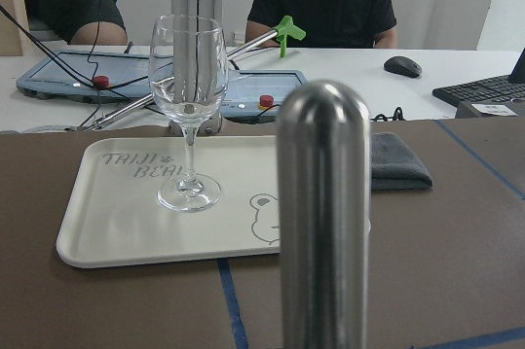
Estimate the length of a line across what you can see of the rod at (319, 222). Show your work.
Actual span ≈ 1.8 cm
Endpoints: (279, 222), (369, 224)
Span in the image = √((369 - 279)² + (224 - 222)²) = 90 px
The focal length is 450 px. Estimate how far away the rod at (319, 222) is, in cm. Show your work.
Distance from the camera = focal length × actual span / span in the image = 450 × 1.8 / 90 = 9.0 cm
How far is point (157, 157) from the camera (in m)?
0.573
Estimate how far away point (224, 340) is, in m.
0.355
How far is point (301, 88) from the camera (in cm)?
9.1
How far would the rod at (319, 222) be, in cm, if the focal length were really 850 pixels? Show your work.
Distance from the camera = focal length × actual span / span in the image = 850 × 1.8 / 90 = 17.0 cm
